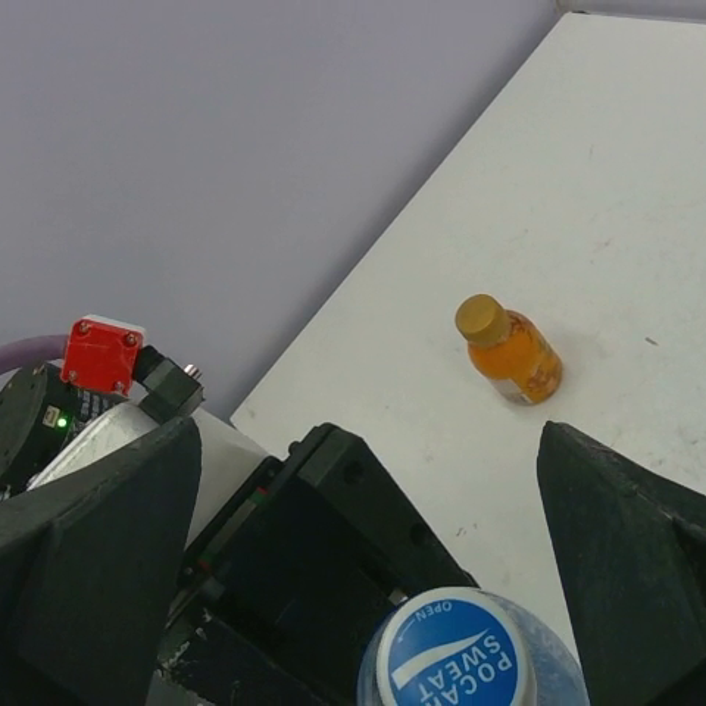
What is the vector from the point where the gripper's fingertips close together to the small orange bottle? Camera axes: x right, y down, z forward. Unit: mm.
[115, -14, 393]
